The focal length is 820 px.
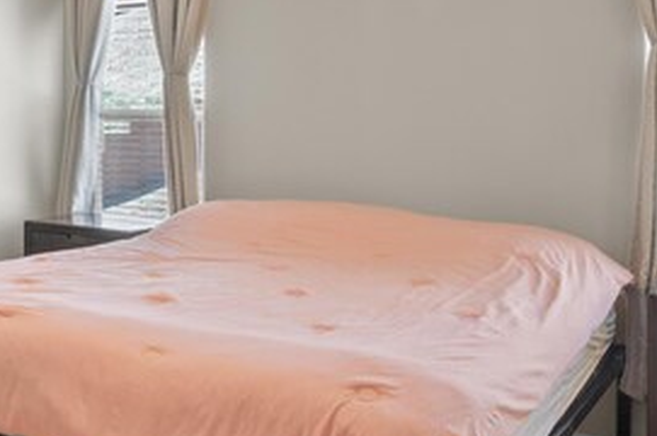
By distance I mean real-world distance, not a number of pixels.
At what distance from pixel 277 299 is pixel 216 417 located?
2.74ft

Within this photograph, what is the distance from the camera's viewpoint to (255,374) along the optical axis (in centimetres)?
166

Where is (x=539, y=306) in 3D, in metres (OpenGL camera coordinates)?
(0.59, -0.25, -2.47)

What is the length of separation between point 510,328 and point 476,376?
18.4 inches

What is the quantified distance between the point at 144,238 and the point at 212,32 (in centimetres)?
127

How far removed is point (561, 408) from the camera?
7.38ft

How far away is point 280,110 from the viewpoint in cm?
388

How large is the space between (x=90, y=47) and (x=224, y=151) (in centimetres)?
103

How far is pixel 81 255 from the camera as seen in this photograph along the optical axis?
3003 mm

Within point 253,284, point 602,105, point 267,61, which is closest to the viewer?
point 253,284

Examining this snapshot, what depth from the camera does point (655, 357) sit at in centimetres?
274

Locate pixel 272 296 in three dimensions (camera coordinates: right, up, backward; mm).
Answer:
(-178, -237, -2494)

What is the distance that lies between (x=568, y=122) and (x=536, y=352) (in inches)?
57.2

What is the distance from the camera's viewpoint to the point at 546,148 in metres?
3.33

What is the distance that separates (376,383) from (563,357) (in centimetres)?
75

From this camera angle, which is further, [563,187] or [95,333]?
[563,187]

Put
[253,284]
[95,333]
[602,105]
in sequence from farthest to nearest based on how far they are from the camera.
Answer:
[602,105], [253,284], [95,333]

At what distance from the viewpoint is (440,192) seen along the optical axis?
3526mm

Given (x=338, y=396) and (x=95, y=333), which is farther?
(x=95, y=333)

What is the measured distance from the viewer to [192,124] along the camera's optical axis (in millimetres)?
4056

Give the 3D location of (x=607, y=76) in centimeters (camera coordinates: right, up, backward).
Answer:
(103, 54, -321)

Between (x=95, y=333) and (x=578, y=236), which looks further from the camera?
(x=578, y=236)

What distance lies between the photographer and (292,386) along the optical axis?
1.61m
